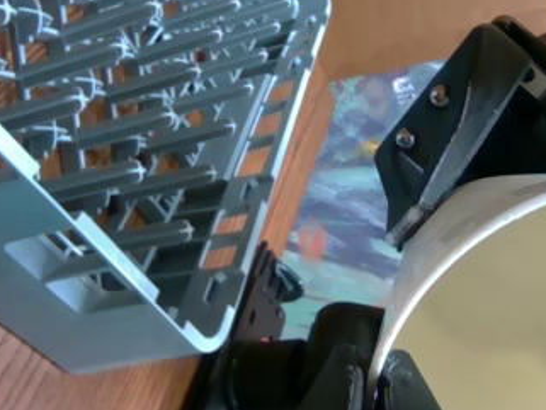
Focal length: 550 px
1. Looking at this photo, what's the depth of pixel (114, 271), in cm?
about 29.8 centimeters
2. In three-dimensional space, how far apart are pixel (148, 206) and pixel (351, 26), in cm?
about 53.0 centimeters
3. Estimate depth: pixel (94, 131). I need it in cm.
about 39.4 centimeters
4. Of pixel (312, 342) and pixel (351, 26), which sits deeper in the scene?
pixel (351, 26)
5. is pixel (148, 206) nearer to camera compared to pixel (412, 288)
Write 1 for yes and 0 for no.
0
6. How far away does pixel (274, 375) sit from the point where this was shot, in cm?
about 45.8 centimeters
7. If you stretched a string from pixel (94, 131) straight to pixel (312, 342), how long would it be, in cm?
about 22.3 centimeters
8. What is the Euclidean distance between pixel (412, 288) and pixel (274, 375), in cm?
about 39.5 centimeters
